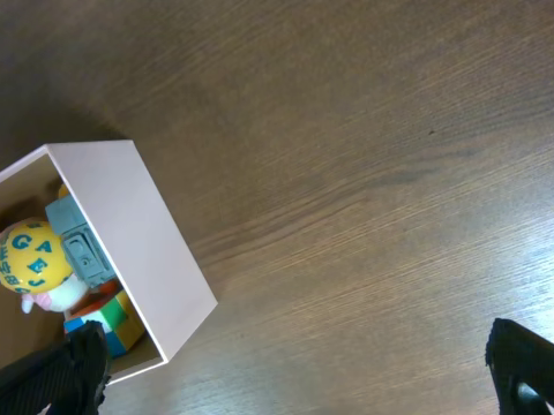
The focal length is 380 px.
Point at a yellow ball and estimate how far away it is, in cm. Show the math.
Location: (31, 266)
Endpoints: (15, 227), (42, 291)
Size in the image = √((42 − 15)² + (291 − 227)²) = 69 px
True size ≈ 6.1 cm
Depth = focal length × true size ÷ size in the image = 380 × 6.1 ÷ 69 = 33.6 cm
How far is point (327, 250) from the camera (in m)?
0.351
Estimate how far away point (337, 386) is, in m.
0.376
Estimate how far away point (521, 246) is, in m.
0.316
